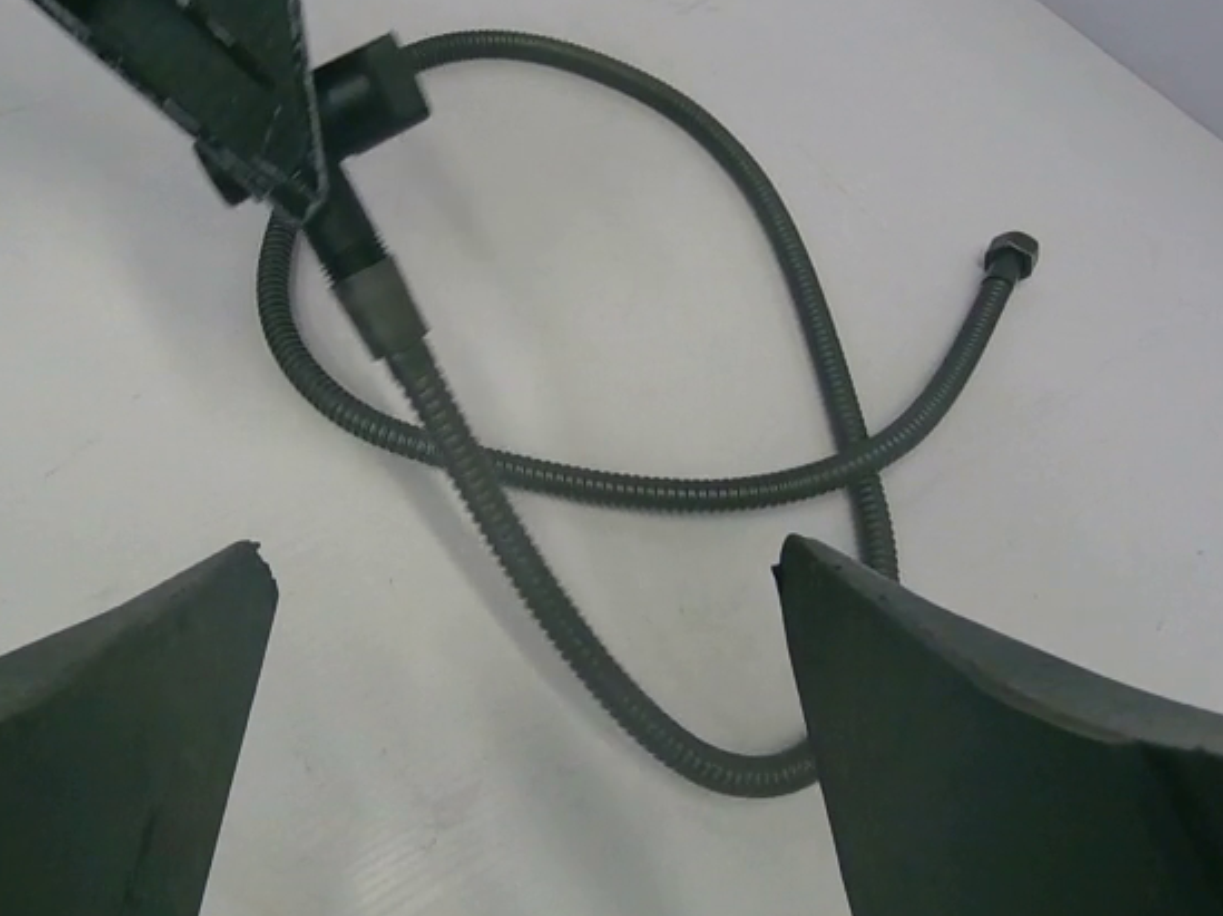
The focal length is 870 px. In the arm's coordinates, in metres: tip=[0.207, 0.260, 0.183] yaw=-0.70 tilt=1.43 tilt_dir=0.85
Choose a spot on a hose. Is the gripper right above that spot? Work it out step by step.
Hose: at (446, 444)
Where the gripper would land: (479, 768)
Offset right in the picture ≈ -0.016 m
Offset up in the picture ≈ 0.077 m
Picture right, in the arm's axes = (cos(yaw), sin(yaw)) = (cos(-0.70), sin(-0.70)) = (0.765, -0.644)
Picture up, in the arm's axes = (-sin(yaw), cos(yaw)) = (0.644, 0.765)
Move = offset right * picture right + offset up * picture up = -0.016 * (0.765, -0.644) + 0.077 * (0.644, 0.765) = (0.037, 0.069) m
Goal = tip + move = (0.207, 0.260) + (0.037, 0.069) = (0.244, 0.329) m
Length of the move = sqrt(0.037^2 + 0.069^2) = 0.078 m
Lined up (within 0.02 m)? 0.078 >= 0.02, so no
